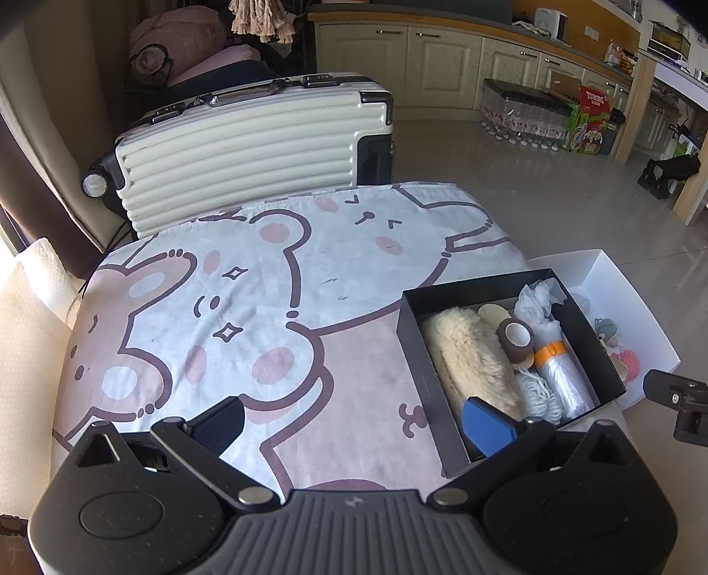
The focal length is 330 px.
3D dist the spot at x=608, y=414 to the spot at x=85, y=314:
0.780 m.
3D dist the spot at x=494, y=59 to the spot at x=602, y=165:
0.749 m.
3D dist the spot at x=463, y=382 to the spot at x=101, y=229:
0.642 m.
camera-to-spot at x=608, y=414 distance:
0.309 m.
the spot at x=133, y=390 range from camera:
0.336 m.
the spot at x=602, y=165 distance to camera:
1.176 m.
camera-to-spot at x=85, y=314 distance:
0.416 m.
